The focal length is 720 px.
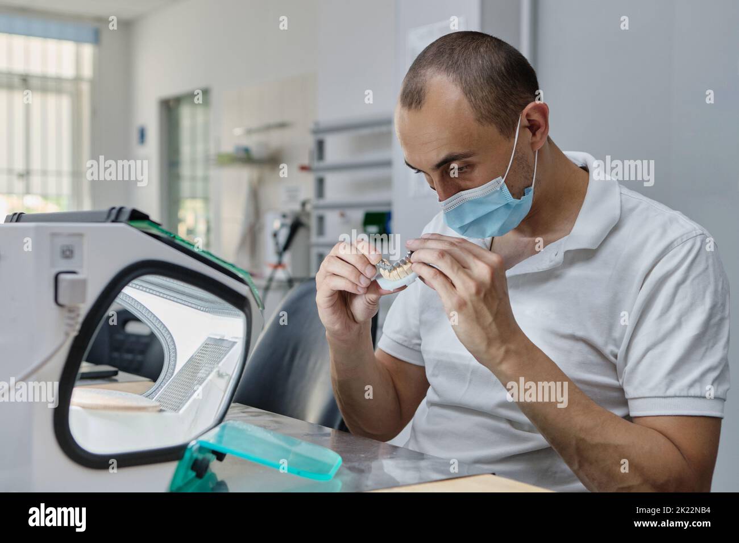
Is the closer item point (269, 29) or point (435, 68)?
point (435, 68)

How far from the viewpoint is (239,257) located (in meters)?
5.43

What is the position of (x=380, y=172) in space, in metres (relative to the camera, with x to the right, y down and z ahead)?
(0.06, -0.54, 3.90)

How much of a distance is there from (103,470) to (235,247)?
469cm

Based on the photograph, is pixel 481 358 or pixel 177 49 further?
pixel 177 49

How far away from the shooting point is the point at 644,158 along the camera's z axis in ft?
7.16

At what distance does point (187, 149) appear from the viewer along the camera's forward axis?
6262mm

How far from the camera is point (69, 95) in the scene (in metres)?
6.71

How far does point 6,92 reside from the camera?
6.33m

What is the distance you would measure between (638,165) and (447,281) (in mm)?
1348

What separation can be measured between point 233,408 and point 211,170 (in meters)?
4.79

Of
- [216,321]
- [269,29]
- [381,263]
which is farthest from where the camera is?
[269,29]

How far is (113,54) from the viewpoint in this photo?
6898 mm

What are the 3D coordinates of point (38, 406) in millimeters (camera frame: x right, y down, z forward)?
(-364, 148, 795)

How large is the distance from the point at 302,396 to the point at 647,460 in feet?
2.54

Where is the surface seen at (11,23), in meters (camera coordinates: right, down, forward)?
(-3.12, -2.16, 6.30)

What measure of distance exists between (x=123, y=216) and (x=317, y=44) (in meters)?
4.04

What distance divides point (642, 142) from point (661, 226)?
1055 mm

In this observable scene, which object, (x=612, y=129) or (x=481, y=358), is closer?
(x=481, y=358)

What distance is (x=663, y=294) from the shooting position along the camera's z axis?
3.81 feet

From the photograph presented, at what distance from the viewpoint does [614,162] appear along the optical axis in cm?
226

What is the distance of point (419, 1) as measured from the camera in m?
2.65

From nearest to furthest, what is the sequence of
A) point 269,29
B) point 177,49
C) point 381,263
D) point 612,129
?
point 381,263 < point 612,129 < point 269,29 < point 177,49
